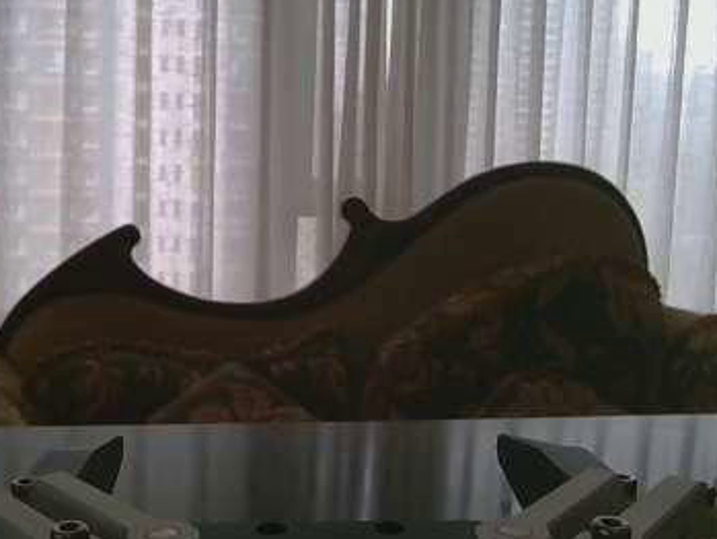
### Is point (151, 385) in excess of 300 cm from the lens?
no

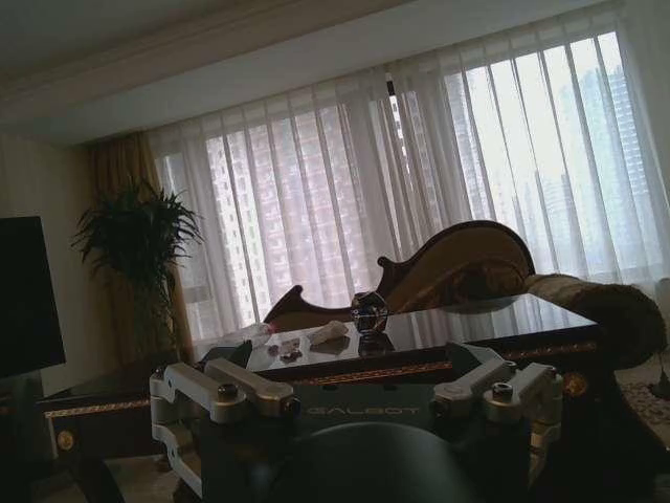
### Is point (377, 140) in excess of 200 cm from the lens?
yes

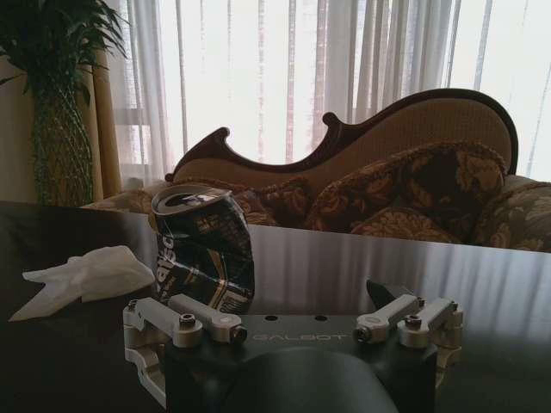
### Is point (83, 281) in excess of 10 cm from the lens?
yes

